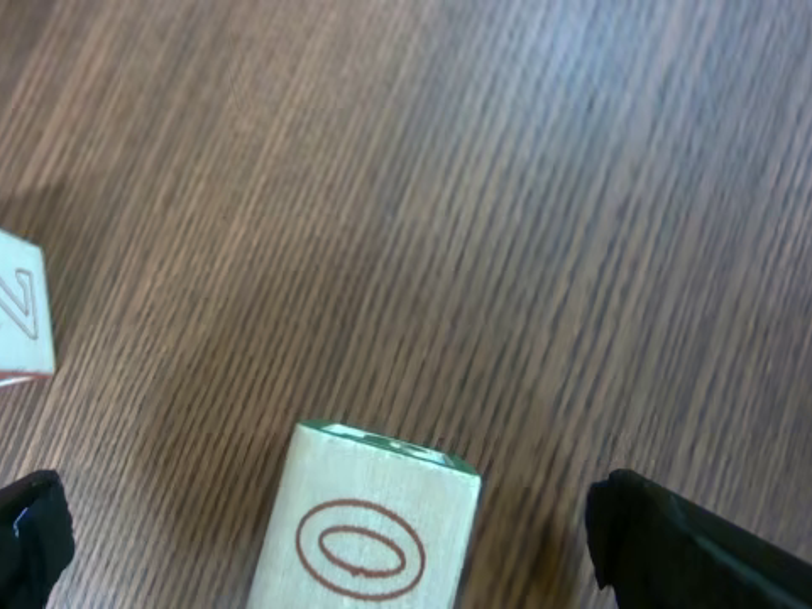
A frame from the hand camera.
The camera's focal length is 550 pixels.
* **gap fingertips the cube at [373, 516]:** 1.2 cm
